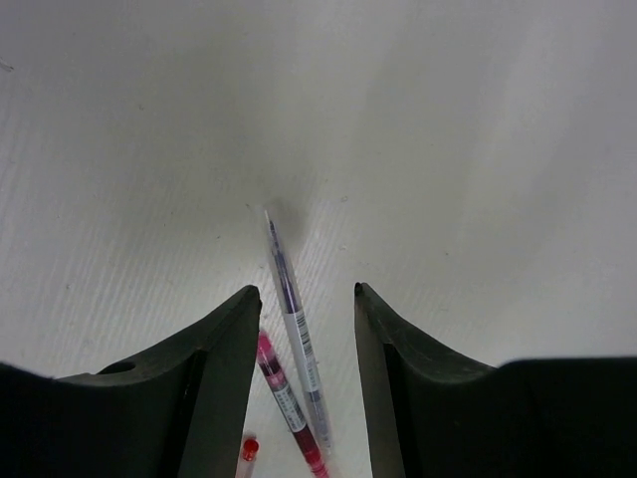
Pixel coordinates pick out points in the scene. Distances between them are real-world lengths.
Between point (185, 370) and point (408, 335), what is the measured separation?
0.05 meters

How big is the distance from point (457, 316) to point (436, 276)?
0.104 ft

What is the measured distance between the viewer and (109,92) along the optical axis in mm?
149

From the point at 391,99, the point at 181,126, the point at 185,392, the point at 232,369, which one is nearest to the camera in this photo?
the point at 185,392

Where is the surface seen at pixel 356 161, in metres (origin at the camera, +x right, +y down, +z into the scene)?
(0.017, -0.038, 0.185)

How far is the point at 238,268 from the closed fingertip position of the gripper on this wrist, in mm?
48

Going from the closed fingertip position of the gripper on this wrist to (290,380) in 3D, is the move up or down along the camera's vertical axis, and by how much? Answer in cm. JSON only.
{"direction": "down", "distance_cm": 5.5}

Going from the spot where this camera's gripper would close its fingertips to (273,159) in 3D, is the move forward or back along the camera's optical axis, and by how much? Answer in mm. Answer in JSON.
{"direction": "forward", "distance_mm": 25}

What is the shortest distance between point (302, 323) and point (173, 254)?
2.81 inches

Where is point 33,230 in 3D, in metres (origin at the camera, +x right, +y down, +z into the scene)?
(-0.114, -0.005, 0.155)

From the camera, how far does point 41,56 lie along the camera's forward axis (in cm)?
14.0

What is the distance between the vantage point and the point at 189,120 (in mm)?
160

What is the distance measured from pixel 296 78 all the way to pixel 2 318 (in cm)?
15.8

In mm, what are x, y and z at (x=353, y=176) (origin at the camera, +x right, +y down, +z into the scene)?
(16, -31, 187)

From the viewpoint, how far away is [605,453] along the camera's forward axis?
1.14 inches

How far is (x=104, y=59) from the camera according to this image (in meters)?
0.15

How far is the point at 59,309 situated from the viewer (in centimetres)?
16.6

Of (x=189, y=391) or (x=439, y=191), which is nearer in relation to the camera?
(x=189, y=391)

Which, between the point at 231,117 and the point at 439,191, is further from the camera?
the point at 439,191

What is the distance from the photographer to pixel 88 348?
0.17 meters

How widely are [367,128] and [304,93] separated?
1.33 inches

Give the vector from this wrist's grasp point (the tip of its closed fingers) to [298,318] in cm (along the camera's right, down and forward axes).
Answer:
(-0.6, 1.9, 4.9)

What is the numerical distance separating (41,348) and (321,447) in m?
0.15

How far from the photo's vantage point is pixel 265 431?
214mm

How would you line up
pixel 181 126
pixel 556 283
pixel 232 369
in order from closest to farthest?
pixel 232 369
pixel 181 126
pixel 556 283

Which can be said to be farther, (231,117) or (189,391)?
(231,117)

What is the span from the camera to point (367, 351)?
9.8 centimetres
